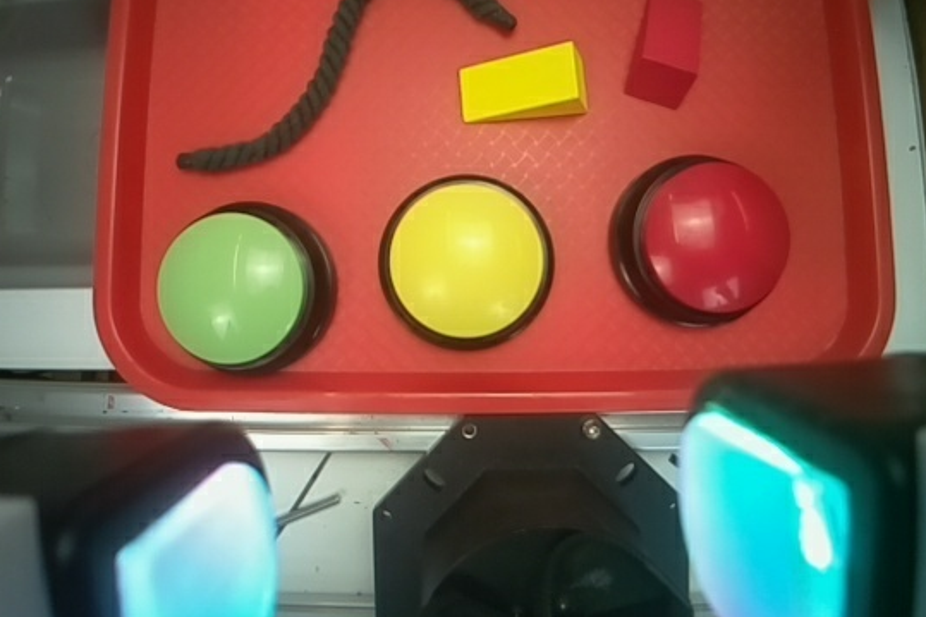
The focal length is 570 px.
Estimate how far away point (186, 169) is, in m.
0.307
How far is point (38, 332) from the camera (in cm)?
30.1
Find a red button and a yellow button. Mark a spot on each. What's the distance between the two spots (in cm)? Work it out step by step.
Red button: pixel (710, 236), depth: about 26.7 cm
Yellow button: pixel (468, 258), depth: about 26.3 cm
Gap across the image: about 11.5 cm
Depth gap = 26.7 - 26.3 = 0.4 cm
Straight-line distance = sqrt(gap across the image^2 + depth gap^2) = sqrt(11.5^2 + 0.4^2) = 11.5 cm
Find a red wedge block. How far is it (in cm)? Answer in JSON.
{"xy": [665, 48], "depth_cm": 29.1}
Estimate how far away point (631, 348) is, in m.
0.299
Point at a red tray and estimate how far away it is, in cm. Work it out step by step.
Pixel: (219, 42)
Edge pixels: (105, 131), (880, 131)
Apparent span = 880 - 105 = 775 px
Actual span: about 42.1 cm
Depth = focal length * actual span / apparent span = 570 * 42.1 / 775 = 31.0 cm
